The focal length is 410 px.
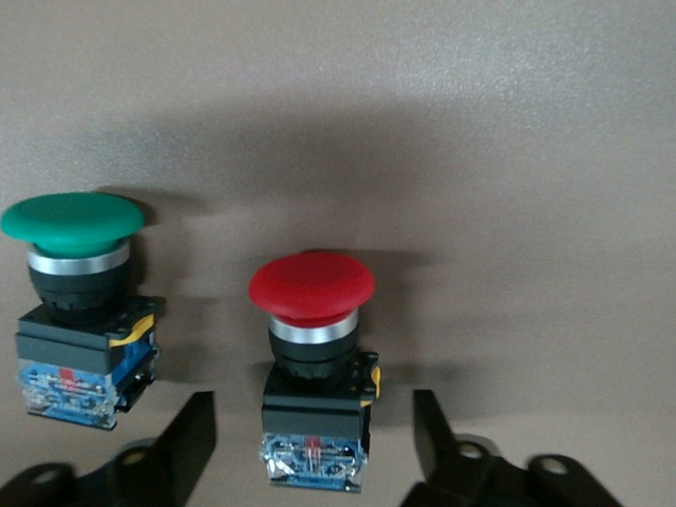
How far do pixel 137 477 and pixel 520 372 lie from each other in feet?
0.415

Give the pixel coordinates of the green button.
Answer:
(72,221)

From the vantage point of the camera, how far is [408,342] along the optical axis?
0.151 m

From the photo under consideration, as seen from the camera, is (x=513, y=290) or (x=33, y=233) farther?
(x=513, y=290)

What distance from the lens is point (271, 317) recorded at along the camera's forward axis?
0.419ft

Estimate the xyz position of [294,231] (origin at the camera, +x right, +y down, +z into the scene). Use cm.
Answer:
(-1.6, -0.8, 14.2)

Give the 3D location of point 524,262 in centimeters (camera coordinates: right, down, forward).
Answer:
(6.1, 0.2, 13.6)

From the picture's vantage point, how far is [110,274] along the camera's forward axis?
134mm

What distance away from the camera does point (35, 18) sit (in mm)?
128

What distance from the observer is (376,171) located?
0.132 meters

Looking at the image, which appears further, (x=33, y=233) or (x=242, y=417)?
(x=242, y=417)

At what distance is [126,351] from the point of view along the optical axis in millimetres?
145

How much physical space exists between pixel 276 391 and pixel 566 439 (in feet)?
0.373

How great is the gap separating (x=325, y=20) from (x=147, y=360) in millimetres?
136

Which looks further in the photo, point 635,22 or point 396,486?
point 396,486

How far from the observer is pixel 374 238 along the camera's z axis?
0.459 feet

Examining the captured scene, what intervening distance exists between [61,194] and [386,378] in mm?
132

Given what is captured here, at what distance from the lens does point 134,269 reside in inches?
6.05
